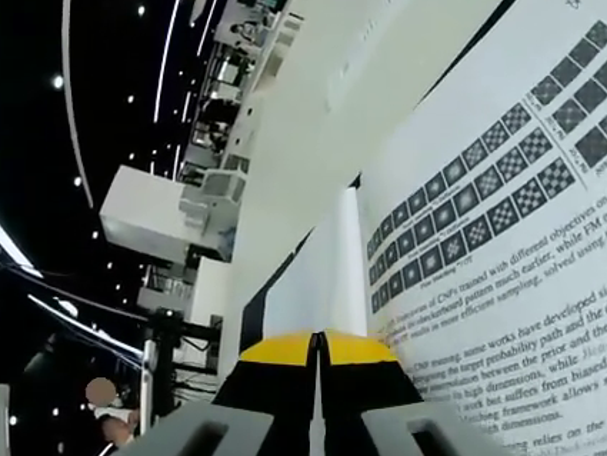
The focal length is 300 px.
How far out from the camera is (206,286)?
6.289 ft

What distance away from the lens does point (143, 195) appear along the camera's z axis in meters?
4.12

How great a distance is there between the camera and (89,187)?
3.53m

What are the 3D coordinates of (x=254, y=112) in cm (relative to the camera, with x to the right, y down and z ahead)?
(-40.7, -95.0, 233.7)

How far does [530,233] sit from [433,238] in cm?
3.5

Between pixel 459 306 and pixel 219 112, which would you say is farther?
pixel 219 112

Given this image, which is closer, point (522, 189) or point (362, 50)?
point (522, 189)

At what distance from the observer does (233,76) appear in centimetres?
513.9

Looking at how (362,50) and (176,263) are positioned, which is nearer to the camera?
(362,50)

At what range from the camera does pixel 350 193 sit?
0.16 metres

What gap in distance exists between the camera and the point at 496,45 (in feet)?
0.25

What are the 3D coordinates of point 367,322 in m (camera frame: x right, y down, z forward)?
(0.026, 0.039, 0.117)

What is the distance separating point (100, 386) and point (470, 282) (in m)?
2.64

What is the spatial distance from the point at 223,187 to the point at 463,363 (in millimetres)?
3314

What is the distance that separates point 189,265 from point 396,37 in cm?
470.2

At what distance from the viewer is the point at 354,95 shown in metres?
0.22

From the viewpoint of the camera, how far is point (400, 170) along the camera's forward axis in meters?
0.12
